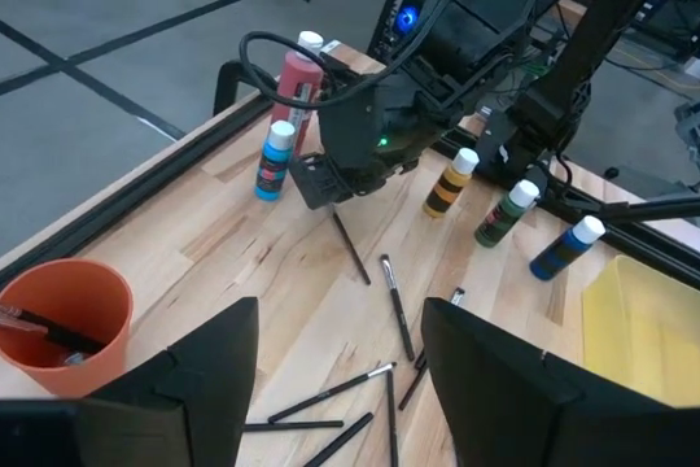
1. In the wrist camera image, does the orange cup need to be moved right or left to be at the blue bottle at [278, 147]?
right
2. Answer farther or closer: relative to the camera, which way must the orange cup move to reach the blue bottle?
farther
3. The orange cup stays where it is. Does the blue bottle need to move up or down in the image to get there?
down
